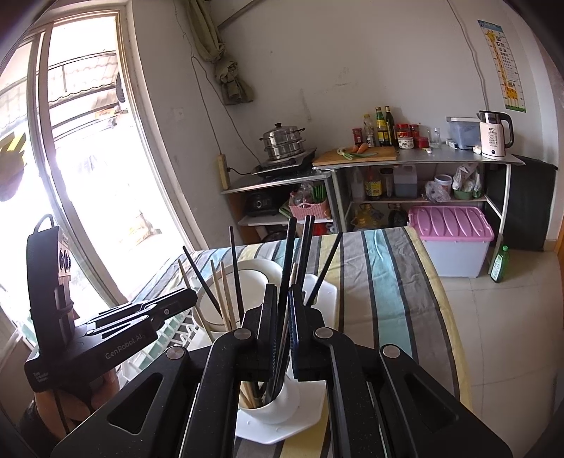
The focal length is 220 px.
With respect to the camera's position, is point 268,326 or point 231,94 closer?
point 268,326

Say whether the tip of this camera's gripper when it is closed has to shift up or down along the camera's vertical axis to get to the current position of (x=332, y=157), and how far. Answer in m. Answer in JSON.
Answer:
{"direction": "up", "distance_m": 0.472}

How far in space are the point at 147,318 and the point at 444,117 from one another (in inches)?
63.12

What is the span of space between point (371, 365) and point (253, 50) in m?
1.83

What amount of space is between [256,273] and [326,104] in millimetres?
1364

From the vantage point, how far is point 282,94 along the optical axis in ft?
4.36

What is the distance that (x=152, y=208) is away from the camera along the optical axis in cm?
279.5

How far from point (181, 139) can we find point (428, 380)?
54.47 inches

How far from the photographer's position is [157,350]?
1.041 feet

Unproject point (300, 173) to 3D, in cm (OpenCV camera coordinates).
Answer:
(11.3, -35.0, 116.9)

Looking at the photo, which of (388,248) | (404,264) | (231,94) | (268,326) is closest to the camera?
(268,326)

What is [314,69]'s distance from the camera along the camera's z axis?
1.14 metres

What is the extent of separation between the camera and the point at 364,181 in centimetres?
130.3

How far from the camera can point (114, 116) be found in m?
2.04

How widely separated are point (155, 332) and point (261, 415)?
0.14 meters

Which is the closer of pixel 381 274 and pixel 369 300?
pixel 369 300

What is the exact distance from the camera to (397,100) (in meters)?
1.03

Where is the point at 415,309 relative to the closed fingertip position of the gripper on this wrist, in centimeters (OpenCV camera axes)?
(20.3, 7.4, 14.1)

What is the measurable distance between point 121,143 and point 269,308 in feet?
10.61

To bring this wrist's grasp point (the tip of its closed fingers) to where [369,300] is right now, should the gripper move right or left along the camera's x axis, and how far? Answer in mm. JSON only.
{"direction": "right", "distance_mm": 143}

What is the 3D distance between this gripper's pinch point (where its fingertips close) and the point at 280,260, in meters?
0.35

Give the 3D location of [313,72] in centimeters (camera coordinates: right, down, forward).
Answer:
(22.4, -111.7, 115.9)

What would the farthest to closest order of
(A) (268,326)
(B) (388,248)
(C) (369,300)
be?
(B) (388,248) → (C) (369,300) → (A) (268,326)

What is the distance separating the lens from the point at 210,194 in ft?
4.34

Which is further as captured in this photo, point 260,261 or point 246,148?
point 246,148

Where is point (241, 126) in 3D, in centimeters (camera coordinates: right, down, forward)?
(-30.8, -88.5, 156.7)

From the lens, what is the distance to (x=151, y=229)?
326.2 cm
